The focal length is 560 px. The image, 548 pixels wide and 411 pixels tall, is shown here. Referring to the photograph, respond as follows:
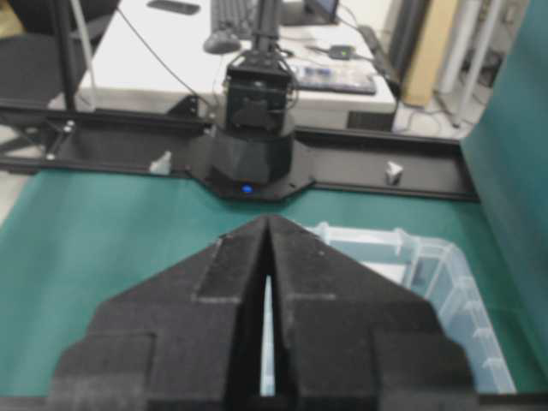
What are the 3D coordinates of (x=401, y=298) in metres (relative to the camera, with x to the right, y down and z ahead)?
(0.021, 0.014, 0.091)

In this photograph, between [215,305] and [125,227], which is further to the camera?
[125,227]

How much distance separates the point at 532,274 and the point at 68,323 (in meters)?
0.560

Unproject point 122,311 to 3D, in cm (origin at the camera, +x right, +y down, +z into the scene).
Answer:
(-2.3, 1.5, 8.6)

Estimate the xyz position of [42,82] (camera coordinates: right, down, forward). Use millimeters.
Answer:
(-637, -363, 1551)

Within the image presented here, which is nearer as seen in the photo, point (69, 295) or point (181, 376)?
point (181, 376)

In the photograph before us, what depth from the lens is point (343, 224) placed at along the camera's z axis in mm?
799

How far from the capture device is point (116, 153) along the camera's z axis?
0.879 metres

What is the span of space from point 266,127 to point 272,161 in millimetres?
50

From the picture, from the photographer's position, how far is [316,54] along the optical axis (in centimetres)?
130.5

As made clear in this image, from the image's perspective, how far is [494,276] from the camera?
743 millimetres

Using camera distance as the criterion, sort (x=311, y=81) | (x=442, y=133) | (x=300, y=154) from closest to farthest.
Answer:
(x=300, y=154) → (x=311, y=81) → (x=442, y=133)

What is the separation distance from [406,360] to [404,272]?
50.5 centimetres

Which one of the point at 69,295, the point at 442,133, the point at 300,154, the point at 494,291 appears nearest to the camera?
the point at 69,295

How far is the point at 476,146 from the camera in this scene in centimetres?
93.0

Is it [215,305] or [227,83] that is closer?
[215,305]

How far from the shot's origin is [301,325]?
0.277ft

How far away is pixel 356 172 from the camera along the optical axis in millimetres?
906

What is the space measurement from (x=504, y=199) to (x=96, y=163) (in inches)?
23.77

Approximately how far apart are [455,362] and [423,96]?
2612mm

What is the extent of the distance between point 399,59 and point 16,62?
1367 millimetres

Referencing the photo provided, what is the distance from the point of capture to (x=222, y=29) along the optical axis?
4.382 feet

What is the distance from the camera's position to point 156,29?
1364mm
